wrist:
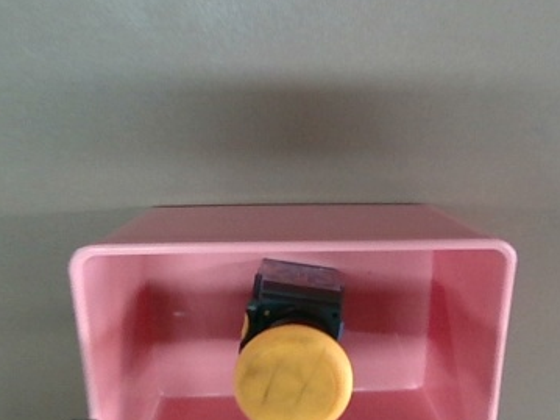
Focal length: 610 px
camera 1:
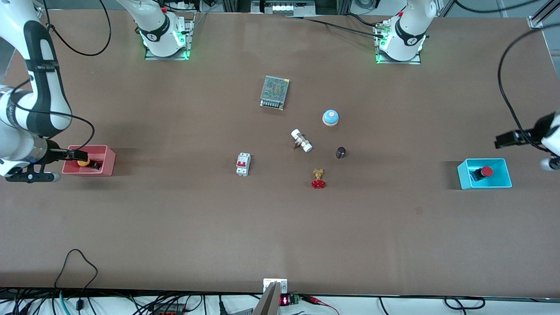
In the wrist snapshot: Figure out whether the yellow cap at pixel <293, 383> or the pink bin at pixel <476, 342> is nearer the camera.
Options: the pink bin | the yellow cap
the yellow cap
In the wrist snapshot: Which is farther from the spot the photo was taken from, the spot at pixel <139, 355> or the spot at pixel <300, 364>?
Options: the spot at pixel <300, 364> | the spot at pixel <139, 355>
the spot at pixel <139, 355>
